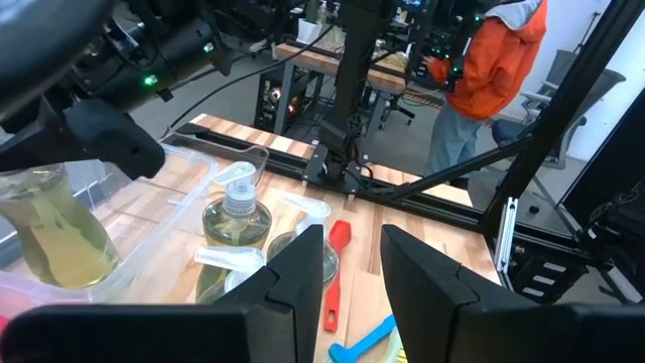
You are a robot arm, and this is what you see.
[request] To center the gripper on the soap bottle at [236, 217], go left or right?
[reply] With the gripper as reference, the soap bottle at [236, 217] sits to the left.
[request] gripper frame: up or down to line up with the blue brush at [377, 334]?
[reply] In gripper coordinates, pointing straight at the blue brush at [377, 334] requires the gripper to move down.
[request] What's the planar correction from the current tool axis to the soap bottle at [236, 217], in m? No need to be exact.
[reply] The in-plane displacement from the gripper axis to the soap bottle at [236, 217] amounts to 0.09 m left and 0.07 m down.
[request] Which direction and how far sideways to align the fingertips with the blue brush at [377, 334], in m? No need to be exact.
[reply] In the left-right direction, the blue brush at [377, 334] is displaced from the claw by 0.06 m right.
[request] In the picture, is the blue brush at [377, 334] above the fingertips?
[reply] No.
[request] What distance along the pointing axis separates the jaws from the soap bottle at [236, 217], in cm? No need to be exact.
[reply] Ignoring sideways offset, the soap bottle at [236, 217] is ahead of the fingertips along the tool axis by 16 cm.
